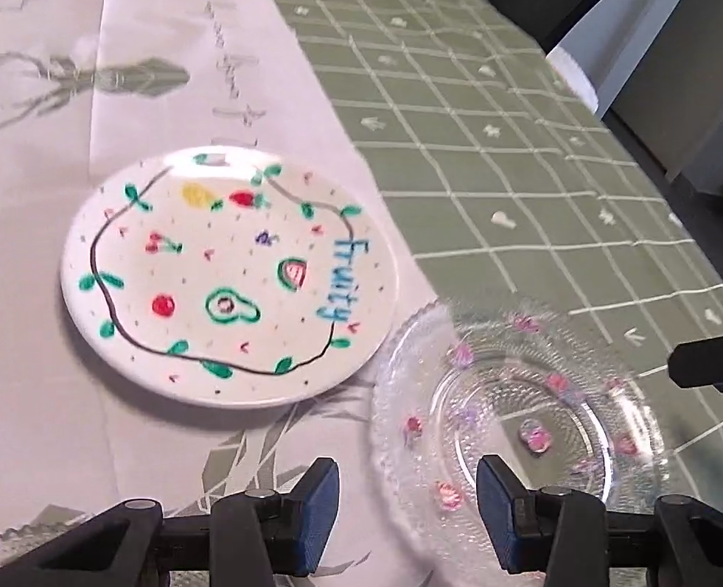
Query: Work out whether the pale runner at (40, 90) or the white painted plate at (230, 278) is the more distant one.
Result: The pale runner.
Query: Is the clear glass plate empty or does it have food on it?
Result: The clear glass plate is empty.
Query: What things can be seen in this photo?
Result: There is a white plate with painted fruit, a clear glass plate with pink flower-like spots, a pale printed cloth, a green cloth with white lines, and dark gripper fingers.
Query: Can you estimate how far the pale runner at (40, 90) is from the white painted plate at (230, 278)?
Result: 0.200 m.
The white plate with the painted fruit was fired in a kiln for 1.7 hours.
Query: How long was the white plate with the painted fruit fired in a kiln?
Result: It was fired in a kiln for 1.7 hours.
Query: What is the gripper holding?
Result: Nothing
